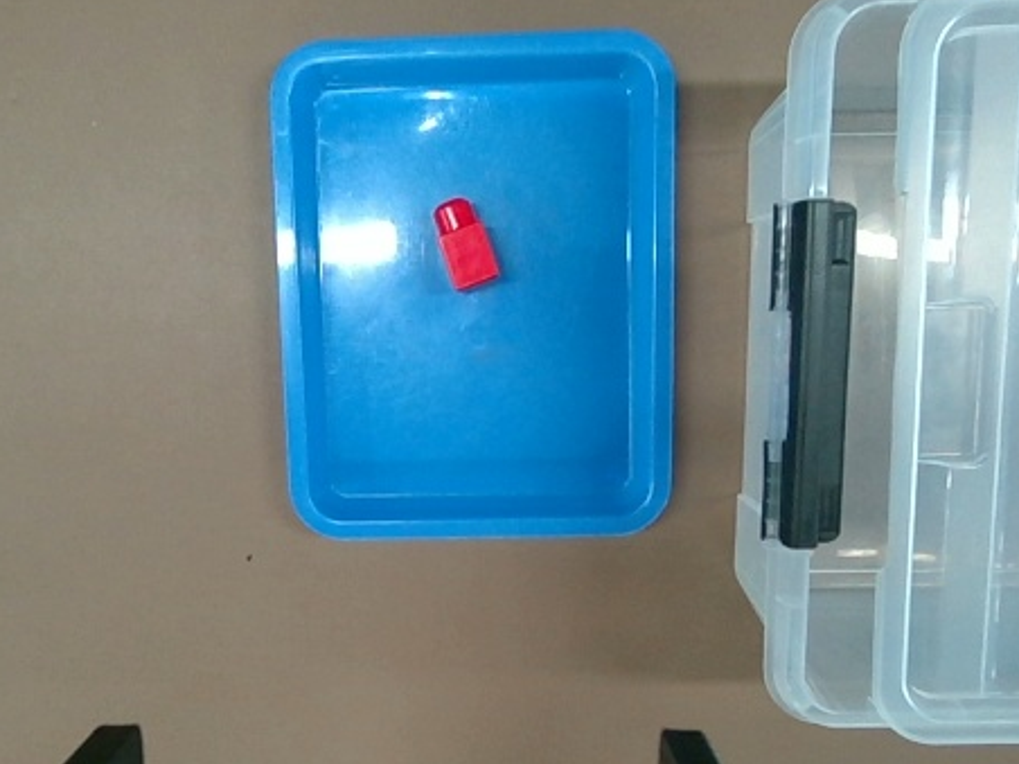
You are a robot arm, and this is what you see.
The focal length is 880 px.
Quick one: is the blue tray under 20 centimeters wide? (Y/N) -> N
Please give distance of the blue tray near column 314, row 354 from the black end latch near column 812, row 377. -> About 33.1 centimeters
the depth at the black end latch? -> About 43.8 centimeters
